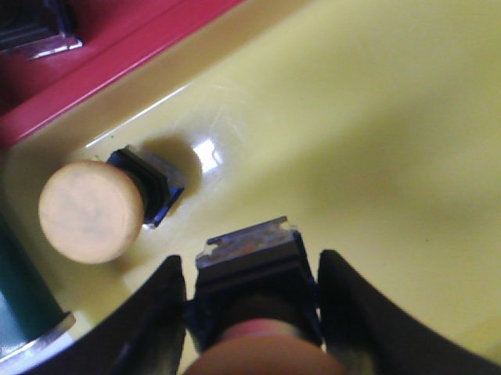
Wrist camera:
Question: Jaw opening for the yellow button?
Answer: 4.0 cm.

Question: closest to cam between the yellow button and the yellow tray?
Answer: The yellow button.

